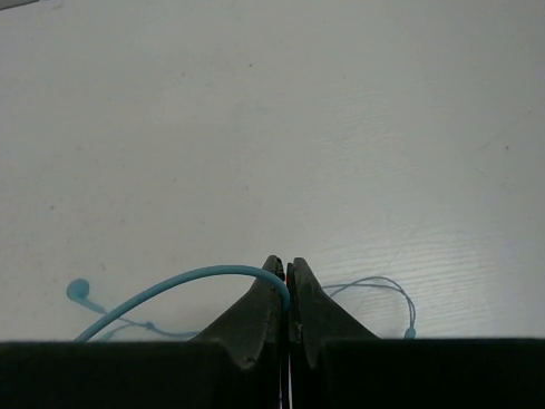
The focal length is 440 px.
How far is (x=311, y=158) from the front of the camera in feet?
1.198

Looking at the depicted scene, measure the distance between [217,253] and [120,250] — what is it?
0.082m

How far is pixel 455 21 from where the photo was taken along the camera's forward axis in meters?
0.376

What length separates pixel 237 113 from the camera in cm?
38.3

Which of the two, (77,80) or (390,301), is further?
(77,80)

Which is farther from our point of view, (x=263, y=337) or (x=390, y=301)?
(x=390, y=301)

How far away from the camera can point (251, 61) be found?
15.47 inches

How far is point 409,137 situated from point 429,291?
0.407ft

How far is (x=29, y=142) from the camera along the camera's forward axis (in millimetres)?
403

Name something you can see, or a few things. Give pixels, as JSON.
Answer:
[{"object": "thin pale blue cable", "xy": [184, 278]}]

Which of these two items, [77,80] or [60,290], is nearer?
[60,290]

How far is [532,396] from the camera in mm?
32

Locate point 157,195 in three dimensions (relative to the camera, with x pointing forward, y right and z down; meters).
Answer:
(0.376, -0.097, -0.008)

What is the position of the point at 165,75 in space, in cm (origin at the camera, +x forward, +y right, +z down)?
(40.1, -9.7, -11.7)

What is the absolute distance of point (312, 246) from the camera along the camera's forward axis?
0.349 metres

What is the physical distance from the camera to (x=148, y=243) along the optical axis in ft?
1.206

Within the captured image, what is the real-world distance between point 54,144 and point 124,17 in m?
0.138
